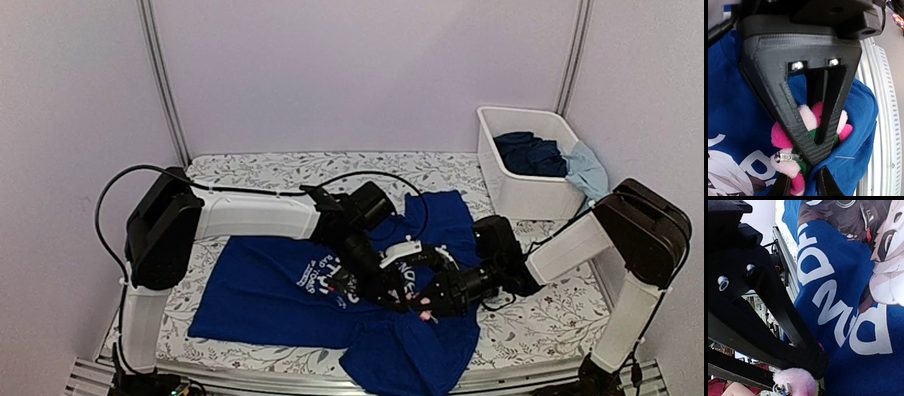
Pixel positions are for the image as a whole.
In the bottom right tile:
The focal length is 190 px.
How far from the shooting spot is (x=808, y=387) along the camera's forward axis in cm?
7.1

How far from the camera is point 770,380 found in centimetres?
9.3

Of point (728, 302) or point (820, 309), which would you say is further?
point (820, 309)

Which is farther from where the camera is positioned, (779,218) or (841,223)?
(779,218)

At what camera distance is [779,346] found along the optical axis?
8.4cm

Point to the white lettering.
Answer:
[842,313]

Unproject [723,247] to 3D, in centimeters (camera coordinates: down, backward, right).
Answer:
(-2.7, -9.2, -4.4)

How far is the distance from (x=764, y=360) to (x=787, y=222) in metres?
0.412

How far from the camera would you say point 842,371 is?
0.103 meters

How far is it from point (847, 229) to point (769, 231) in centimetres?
61.3

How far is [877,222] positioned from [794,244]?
0.274m

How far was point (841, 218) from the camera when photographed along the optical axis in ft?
0.559

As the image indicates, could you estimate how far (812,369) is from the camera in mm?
88

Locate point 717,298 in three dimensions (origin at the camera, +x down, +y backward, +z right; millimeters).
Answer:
(0, -70, -35)

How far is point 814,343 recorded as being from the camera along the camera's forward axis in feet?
0.325

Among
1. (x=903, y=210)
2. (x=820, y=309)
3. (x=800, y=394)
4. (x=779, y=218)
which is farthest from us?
(x=779, y=218)

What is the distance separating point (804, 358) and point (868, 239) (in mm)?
104

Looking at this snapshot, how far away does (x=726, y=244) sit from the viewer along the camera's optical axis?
3.66 inches
